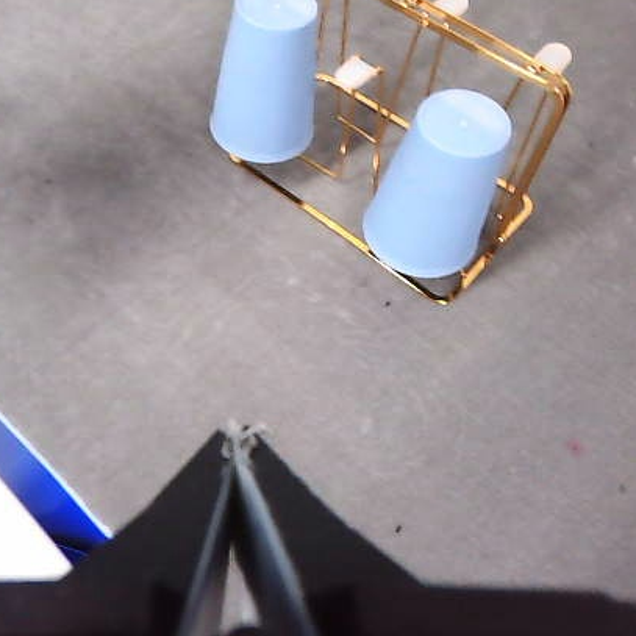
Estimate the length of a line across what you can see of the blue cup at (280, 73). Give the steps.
Actual span ≈ 6.5 cm
Edge pixels: (223, 62), (315, 80)
Apparent span = √((315 - 223)² + (80 - 62)²) = 94 px
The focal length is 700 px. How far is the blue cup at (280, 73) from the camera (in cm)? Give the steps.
Depth = focal length × actual span / apparent span = 700 × 6.5 / 94 = 48.4 cm
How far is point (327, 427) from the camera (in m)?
0.482
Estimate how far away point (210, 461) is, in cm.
11.2
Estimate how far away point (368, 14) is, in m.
0.673
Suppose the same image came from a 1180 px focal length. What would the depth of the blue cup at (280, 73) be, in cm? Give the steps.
Depth = focal length × actual span / apparent span = 1180 × 6.5 / 94 = 81.6 cm
